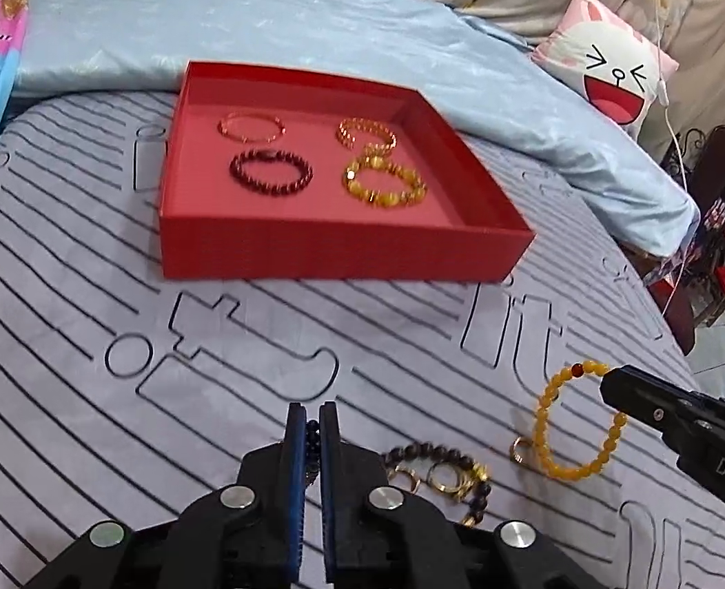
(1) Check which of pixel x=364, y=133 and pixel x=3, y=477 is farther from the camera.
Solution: Pixel x=364, y=133.
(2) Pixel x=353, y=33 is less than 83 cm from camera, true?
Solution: Yes.
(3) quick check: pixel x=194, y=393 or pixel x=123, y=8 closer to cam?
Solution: Pixel x=194, y=393.
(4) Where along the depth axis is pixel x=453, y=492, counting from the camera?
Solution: 19.7 cm.
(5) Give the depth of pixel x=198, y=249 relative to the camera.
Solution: 21.4 cm.
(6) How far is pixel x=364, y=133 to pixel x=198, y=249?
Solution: 26.1 cm.
